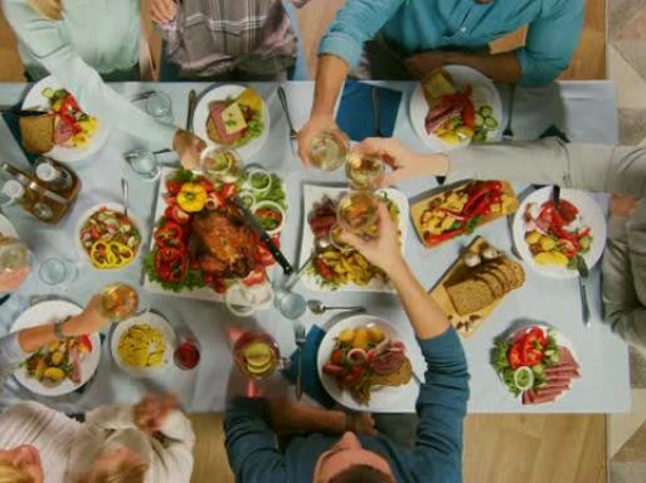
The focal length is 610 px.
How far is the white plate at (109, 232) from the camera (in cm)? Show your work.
Opposite edges: (109, 204), (109, 270)
True size ≈ 18.4 cm
Apparent size = 270 - 204 = 66 px
Depth = focal length × true size / apparent size = 610 × 18.4 / 66 = 170.1 cm
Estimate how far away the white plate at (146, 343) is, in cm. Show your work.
Opposite edges: (145, 310), (145, 376)
True size ≈ 18.2 cm
Apparent size = 376 - 310 = 66 px
Depth = focal length × true size / apparent size = 610 × 18.2 / 66 = 168.2 cm
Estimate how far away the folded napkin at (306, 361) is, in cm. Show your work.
Opposite edges: (313, 324), (325, 407)
True size ≈ 23.3 cm
Apparent size = √((325 - 313)² + (407 - 324)²) = 84 px
Depth = focal length × true size / apparent size = 610 × 23.3 / 84 = 169.2 cm
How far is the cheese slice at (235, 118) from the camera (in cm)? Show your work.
Opposite edges: (229, 104), (238, 133)
True size ≈ 8.6 cm
Apparent size = √((238 - 229)² + (133 - 104)²) = 30 px
Depth = focal length × true size / apparent size = 610 × 8.6 / 30 = 174.9 cm
